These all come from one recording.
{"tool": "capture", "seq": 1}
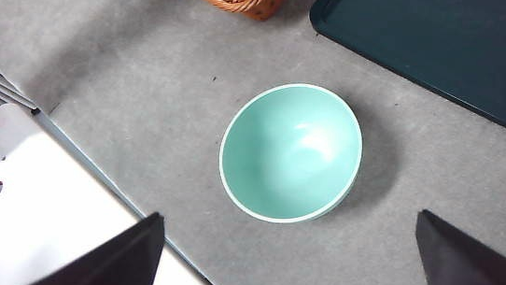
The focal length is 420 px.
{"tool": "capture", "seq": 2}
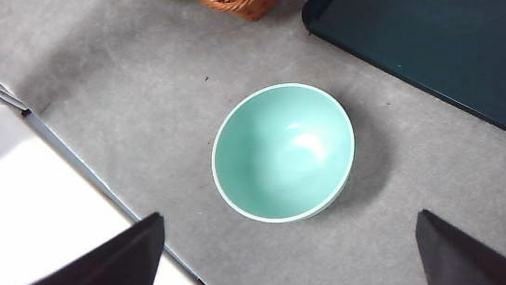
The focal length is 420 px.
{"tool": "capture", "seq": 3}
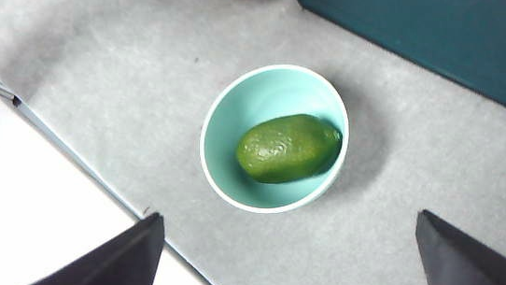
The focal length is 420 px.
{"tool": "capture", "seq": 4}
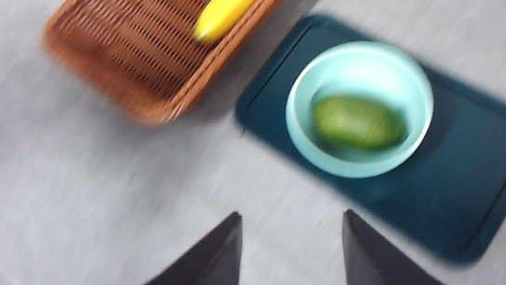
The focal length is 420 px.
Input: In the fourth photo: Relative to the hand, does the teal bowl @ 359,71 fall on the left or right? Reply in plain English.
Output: From what I can see, right.
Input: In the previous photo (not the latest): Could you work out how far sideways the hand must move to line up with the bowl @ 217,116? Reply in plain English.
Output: It comes to 6.0 centimeters to the left.
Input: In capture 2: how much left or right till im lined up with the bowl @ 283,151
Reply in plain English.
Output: My estimate is 0.7 centimeters to the left.
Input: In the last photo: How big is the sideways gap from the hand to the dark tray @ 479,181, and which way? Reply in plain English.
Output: Probably 16.7 centimeters to the right.
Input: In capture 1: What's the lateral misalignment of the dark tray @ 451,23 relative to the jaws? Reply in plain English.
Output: Something like 15.3 centimeters to the right.
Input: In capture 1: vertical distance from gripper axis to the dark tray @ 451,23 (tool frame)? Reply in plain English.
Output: The dark tray @ 451,23 is 1.6 centimeters up.
